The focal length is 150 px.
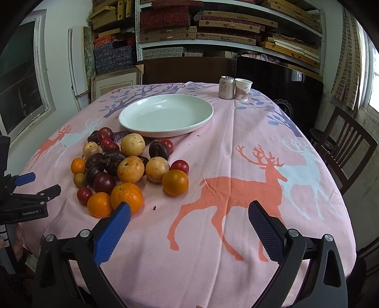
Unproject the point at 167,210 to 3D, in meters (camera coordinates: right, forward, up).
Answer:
(-0.031, 0.187, -0.066)

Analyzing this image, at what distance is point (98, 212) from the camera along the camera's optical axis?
163 millimetres

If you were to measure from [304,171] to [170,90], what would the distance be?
23.88 inches

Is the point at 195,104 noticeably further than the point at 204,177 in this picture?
Yes

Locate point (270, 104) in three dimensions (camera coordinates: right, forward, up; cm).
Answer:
(32.0, 48.8, 22.7)

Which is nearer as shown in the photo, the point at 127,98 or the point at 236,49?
the point at 127,98

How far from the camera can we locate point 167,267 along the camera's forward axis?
0.422 ft

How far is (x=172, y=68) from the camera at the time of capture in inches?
44.78

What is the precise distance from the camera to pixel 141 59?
1.12 meters

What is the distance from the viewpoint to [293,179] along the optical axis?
0.22 m

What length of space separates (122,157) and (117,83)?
139.0 centimetres

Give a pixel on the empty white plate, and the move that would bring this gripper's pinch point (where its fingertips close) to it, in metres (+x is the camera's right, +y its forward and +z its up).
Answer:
(165, 116), offset (-0.071, 0.267, 0.164)

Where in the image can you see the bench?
(346, 166)

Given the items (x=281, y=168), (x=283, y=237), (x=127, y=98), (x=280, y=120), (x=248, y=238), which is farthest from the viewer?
(x=127, y=98)

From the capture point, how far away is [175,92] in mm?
593

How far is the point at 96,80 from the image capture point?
1166 mm

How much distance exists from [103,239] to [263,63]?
1396 millimetres

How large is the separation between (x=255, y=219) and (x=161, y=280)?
117 millimetres

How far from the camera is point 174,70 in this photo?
1.15 metres
